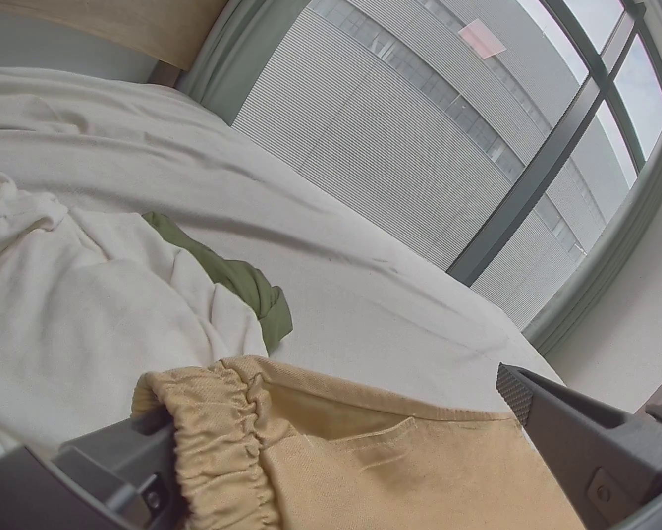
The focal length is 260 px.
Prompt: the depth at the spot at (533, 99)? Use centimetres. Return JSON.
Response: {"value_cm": 91.9}

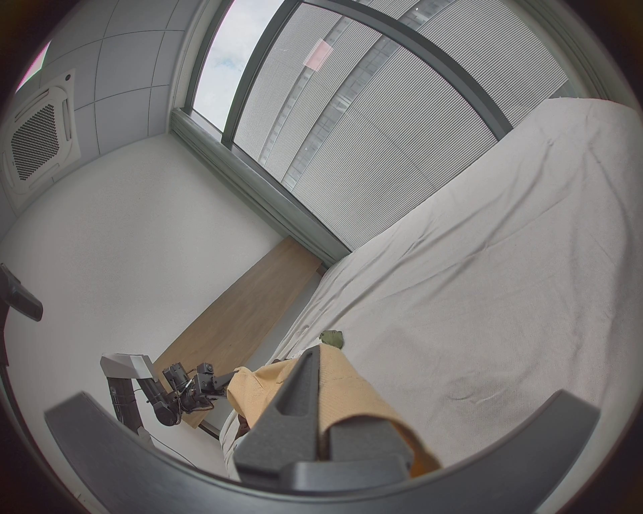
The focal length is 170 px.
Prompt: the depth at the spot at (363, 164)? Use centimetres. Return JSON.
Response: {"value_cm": 105.3}

